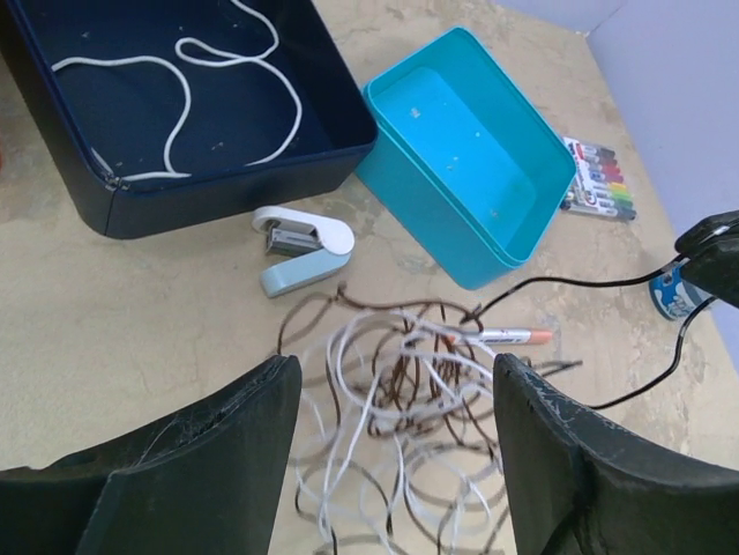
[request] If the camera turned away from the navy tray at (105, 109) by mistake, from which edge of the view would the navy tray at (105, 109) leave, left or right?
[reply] left
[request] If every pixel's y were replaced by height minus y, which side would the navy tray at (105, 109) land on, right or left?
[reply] left
